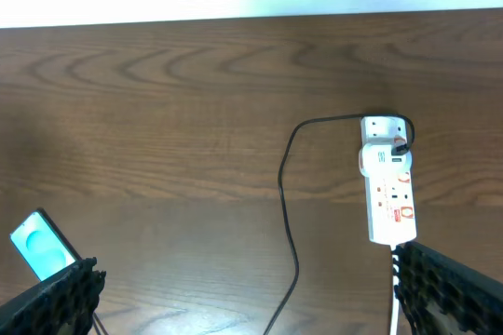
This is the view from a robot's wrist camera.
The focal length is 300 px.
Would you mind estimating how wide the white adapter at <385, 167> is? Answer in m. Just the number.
0.070

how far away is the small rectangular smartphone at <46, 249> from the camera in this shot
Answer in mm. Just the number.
518

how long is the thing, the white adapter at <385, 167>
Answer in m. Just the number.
0.198

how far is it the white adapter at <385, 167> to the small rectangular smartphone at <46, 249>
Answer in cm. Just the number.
56.9

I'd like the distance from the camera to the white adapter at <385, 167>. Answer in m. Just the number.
0.439

